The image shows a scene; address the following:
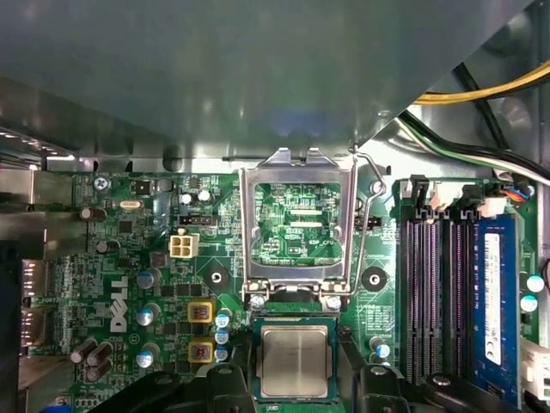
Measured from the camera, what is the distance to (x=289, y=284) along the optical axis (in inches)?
6.18

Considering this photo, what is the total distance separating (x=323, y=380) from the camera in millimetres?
149

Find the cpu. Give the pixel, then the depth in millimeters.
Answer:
(296, 358), 148 millimeters

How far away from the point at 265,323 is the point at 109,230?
86 mm

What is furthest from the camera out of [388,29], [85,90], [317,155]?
[317,155]

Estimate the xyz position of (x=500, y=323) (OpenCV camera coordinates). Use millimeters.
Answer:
(92, 46, 137)

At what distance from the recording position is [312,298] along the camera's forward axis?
0.158 meters

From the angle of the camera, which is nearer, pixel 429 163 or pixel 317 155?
pixel 317 155

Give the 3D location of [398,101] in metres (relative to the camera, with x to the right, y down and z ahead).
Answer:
(0.032, -0.028, 0.087)

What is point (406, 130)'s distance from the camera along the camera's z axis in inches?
6.15

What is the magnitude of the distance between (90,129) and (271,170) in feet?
0.225

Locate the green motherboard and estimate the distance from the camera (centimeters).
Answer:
[129, 283], 16.1 centimeters

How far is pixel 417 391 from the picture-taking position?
0.104 m

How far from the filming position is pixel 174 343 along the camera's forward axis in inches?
6.30

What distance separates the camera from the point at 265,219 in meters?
0.163

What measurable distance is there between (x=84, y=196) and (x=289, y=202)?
9.9cm

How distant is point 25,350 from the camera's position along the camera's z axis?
15.4cm

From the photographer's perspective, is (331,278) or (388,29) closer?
(388,29)

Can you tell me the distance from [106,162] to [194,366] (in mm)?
108
